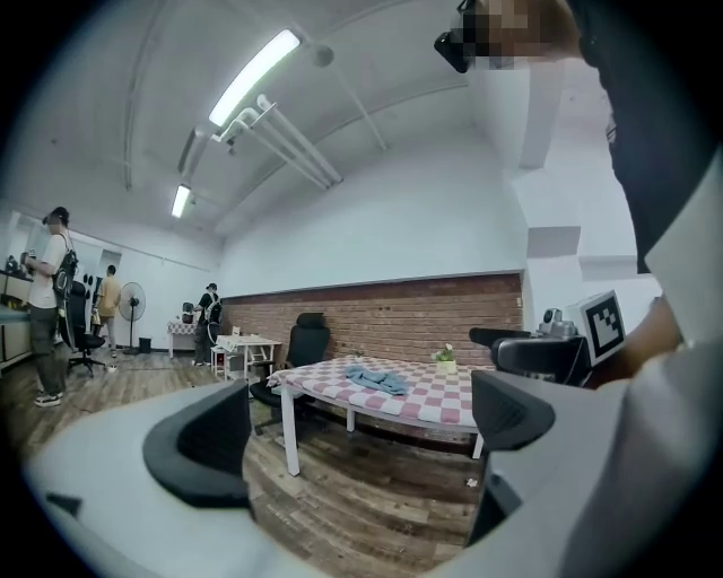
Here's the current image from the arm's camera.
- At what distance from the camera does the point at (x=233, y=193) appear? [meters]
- 2.454 m
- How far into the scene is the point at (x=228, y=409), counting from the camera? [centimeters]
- 6.7 cm
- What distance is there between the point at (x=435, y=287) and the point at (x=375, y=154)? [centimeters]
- 177.2 cm
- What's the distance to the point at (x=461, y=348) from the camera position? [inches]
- 45.1 in
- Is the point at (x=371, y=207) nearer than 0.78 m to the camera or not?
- no
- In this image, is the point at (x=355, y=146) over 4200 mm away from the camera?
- no
